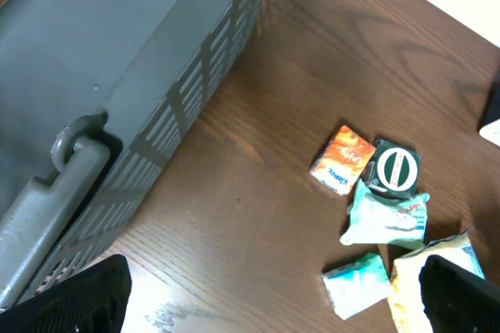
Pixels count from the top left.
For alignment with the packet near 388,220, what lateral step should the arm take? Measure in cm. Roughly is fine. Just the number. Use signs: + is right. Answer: 14
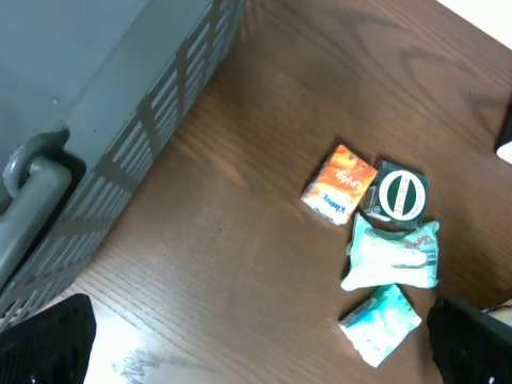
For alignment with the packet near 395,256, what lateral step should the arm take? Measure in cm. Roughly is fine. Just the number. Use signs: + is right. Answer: 14
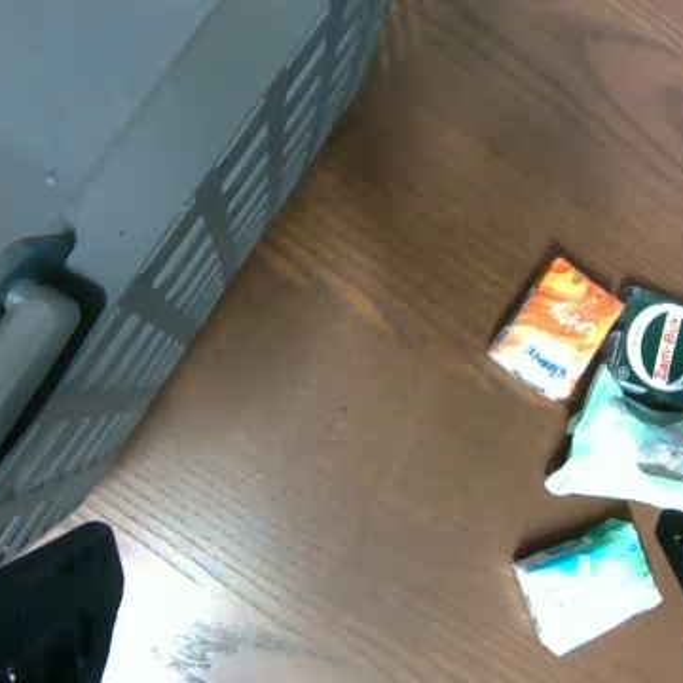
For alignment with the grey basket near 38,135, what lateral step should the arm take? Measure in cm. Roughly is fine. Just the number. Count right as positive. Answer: -21
